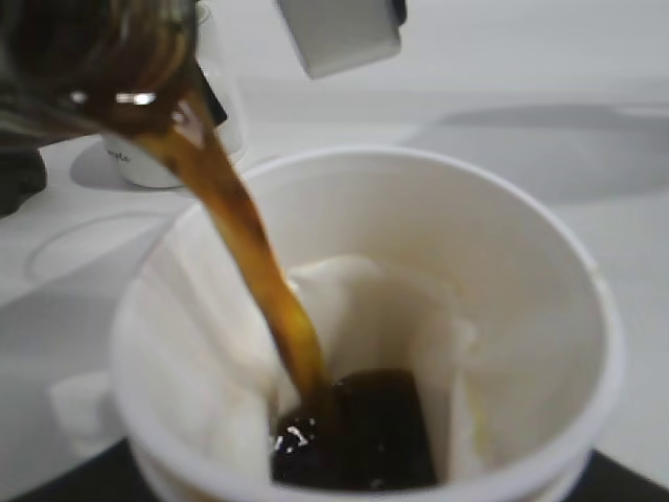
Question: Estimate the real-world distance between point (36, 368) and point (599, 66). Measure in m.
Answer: 0.419 meters

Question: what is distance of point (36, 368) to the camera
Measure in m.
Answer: 0.220 meters

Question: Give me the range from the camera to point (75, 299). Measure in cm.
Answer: 25.1 centimeters

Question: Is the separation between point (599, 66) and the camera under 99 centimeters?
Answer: Yes

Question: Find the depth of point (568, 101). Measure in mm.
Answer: 361 millimeters

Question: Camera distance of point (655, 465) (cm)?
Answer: 16.6 centimeters

